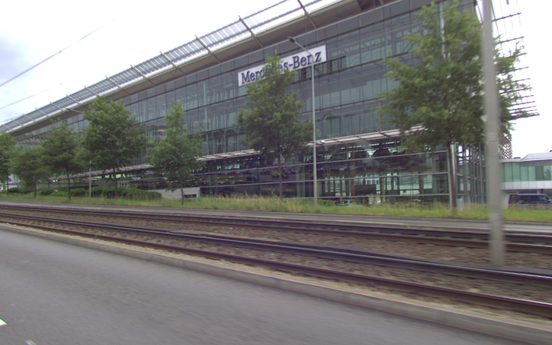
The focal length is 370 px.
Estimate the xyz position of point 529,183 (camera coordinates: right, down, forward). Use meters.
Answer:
(31.31, 1.31, 46.22)

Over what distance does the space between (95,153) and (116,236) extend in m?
34.8

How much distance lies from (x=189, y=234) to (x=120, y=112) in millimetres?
35443

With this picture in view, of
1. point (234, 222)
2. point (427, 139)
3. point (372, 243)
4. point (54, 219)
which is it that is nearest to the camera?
point (372, 243)

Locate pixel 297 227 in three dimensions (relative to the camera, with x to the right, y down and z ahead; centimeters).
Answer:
(74, 183, 1243)

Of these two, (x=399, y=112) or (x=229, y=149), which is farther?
(x=229, y=149)

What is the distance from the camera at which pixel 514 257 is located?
22.6 ft

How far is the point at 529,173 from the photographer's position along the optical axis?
152 feet

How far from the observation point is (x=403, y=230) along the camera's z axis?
10.5 meters

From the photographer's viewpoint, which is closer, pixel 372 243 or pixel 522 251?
pixel 522 251

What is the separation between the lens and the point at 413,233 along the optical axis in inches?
405

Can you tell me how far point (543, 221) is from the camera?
17378 millimetres

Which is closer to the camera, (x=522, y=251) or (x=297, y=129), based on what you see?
(x=522, y=251)

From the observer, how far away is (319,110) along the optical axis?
40.7 meters

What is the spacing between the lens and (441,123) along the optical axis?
63.5 ft

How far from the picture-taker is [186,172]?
34279 millimetres

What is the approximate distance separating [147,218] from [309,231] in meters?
10.5

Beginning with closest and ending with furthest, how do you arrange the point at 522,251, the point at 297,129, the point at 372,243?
the point at 522,251, the point at 372,243, the point at 297,129

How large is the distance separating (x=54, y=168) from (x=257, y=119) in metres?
37.1

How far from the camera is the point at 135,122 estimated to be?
4343cm

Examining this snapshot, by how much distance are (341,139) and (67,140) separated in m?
37.3

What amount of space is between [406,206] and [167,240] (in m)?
16.3

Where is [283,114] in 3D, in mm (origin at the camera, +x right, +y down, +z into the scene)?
(553, -3913, 25807)
